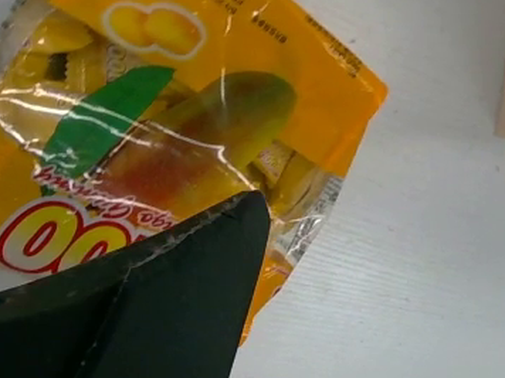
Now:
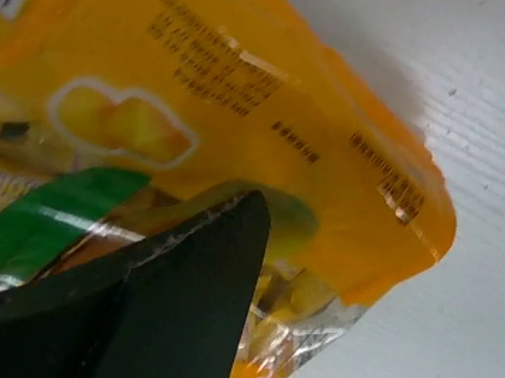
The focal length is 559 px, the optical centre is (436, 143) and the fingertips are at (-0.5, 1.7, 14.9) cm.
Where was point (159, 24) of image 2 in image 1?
out of view
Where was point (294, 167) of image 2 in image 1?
[272, 49]
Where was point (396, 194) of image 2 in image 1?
[342, 55]
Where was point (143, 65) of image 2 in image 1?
out of view
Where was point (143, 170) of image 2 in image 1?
[170, 63]
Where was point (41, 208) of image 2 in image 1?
[91, 116]
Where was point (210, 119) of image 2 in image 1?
[212, 16]
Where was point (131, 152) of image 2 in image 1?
[161, 47]
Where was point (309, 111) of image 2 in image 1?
[275, 4]
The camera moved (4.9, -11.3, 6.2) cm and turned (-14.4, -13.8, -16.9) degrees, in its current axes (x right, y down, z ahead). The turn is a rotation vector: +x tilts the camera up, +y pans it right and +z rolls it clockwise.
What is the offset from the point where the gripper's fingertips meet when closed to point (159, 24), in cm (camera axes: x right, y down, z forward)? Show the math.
Same point in image 1: out of view, so can't triangulate
Depth ~ 13.3 cm
Right of the camera = (x - centre x) * depth / focal length = (159 - 436) * 13.3 / 559 = -6.6 cm
Down from the camera = (y - centre y) * depth / focal length = (24 - 143) * 13.3 / 559 = -2.8 cm
Offset = (right, down, depth) - fingertips = (-6.6, -2.8, 13.3) - (-0.5, 1.7, 14.9) = (-6.1, -4.5, -1.6) cm
Between the fingers? no
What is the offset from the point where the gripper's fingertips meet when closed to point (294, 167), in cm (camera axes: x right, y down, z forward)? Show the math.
Same point in image 1: (272, 49)
Lens distortion: small
Corrected for the turn = (272, 49) rotated by (14.4, 13.8, 16.9) degrees = (459, -125)
Disparity in y = -125 - 167 = -292 px
Pixels from centre = -125 - 143 = -268 px
Depth = (focal length * move down - pixels from centre * move ahead) / disparity = (559 * (-11.3) - (-268) * 6.2) / (-292) = (-6316.7 - (-1661.6)) / (-292) = -4655.1 / (-292) = 15.9 cm
Right of the camera = (x - centre x) * depth / focal length = (294 - 436) * 15.9 / 559 = -4.0 cm
Down from the camera = (y - centre y) * depth / focal length = (167 - 143) * 15.9 / 559 = 0.7 cm
Offset = (right, down, depth) - fingertips = (-4.0, 0.7, 15.9) - (-0.5, 1.7, 14.9) = (-3.5, -1.0, 1.0) cm
Between the fingers? maybe
